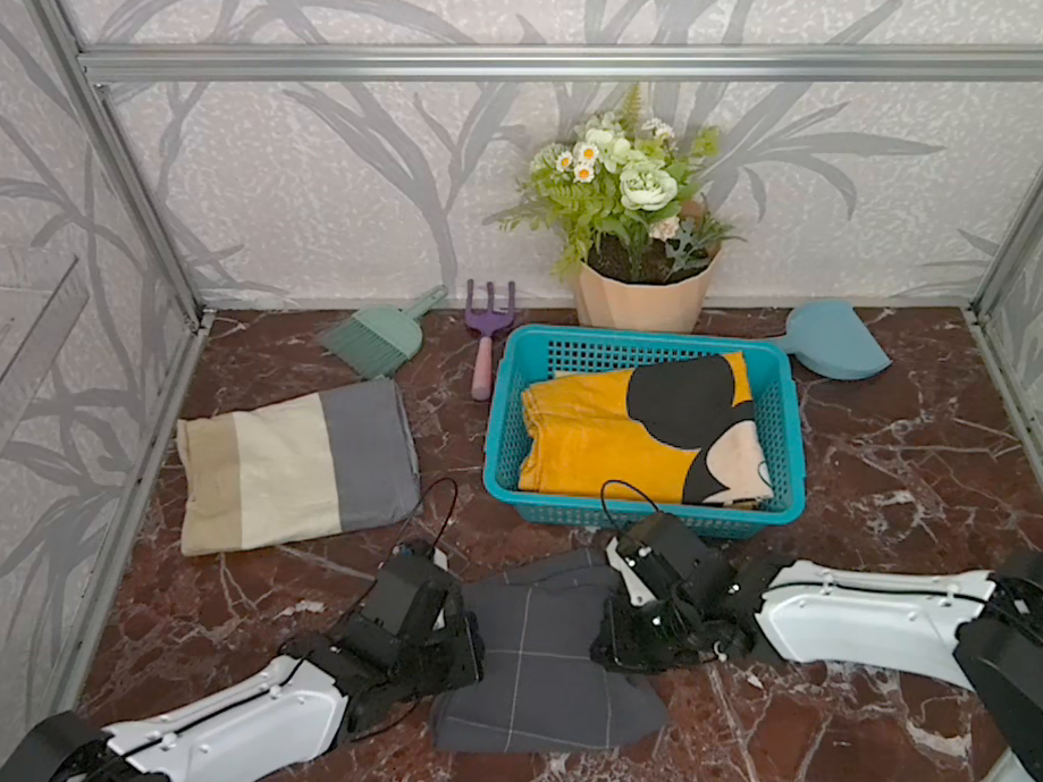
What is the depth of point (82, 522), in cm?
101.1
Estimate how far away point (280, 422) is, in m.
1.07
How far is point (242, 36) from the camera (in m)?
0.96
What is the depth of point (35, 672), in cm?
91.6
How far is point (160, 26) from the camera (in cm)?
94.6
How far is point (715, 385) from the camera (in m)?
1.04
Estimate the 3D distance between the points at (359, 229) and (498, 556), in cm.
50.6
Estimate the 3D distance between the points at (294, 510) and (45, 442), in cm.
28.4
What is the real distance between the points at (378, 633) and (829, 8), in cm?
81.4
